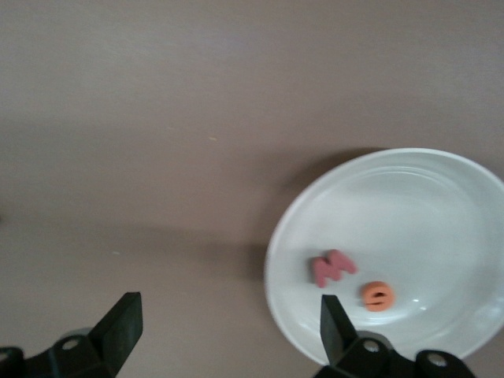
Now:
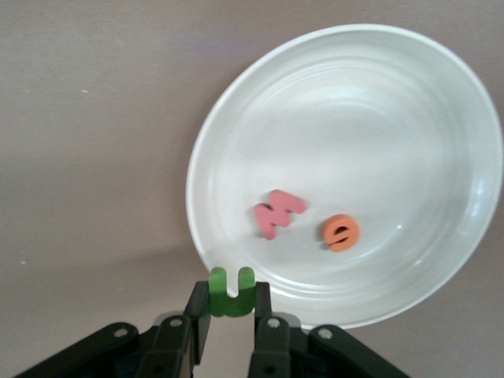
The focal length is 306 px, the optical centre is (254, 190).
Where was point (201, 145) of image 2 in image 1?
[295, 206]
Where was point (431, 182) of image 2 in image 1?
[462, 275]
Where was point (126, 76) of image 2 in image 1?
[247, 137]
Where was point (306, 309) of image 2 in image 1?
hidden
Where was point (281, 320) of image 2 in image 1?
on the gripper
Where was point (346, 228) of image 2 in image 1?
[383, 295]
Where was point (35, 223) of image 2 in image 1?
[137, 226]
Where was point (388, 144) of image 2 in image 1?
[434, 236]
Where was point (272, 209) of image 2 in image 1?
[328, 263]
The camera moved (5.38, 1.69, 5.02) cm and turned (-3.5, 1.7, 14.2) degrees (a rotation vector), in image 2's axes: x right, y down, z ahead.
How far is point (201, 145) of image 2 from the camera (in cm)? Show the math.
In image 1: (295, 206)
Lens distortion: small
With the camera's turn undone = (295, 206) rotated by (3.5, -1.7, -14.2) degrees = (286, 178)
Parallax in x = 286 − 201 = 85 px
Pixels from centre = 286 − 254 = 32 px
Depth = (focal length × move right − pixels from centre × move ahead) / parallax = (306 × 5.38 − 32 × 5.02) / 85 = (1646.28 − 160.64) / 85 = 1485.64 / 85 = 17.5 cm
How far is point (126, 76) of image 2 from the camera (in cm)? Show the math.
In image 1: (247, 137)
Lens distortion: small
With the camera's turn undone = (247, 137) rotated by (3.5, -1.7, -14.2) degrees = (223, 122)
Parallax in x = 223 − 126 = 97 px
Pixels from centre = 223 − 254 = -31 px
Depth = (focal length × move right − pixels from centre × move ahead) / parallax = (306 × 5.38 − (-31) × 5.02) / 97 = (1646.28 − (-155.62)) / 97 = 1801.9 / 97 = 18.6 cm
